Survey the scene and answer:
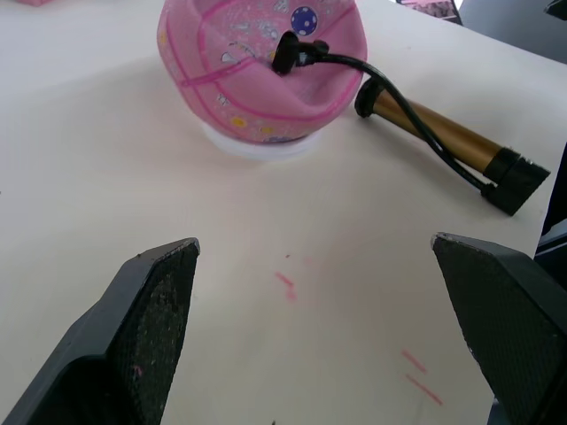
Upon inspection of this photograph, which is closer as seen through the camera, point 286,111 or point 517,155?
point 286,111

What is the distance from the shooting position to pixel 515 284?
6.8 cm

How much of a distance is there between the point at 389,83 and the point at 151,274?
27.4cm

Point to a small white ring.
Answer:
[253,148]

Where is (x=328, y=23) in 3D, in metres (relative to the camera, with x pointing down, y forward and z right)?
(-0.162, 0.304, 0.037)

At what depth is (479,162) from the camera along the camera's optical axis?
0.983ft

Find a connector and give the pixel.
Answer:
(285, 53)

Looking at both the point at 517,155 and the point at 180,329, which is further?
the point at 517,155

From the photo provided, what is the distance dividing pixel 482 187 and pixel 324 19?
0.660ft

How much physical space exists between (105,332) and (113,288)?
0.012 meters

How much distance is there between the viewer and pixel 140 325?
0.208ft

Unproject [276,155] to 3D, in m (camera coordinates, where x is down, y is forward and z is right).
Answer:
(-0.048, 0.307, -0.008)

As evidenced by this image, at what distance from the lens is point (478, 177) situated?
330 millimetres

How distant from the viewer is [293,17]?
0.942ft

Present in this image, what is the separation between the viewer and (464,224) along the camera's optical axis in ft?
0.967

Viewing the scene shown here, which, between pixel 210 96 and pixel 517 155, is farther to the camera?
pixel 517 155

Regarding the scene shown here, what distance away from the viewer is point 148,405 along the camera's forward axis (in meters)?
0.065

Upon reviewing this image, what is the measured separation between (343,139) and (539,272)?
0.284 m

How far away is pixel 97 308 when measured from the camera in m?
0.062
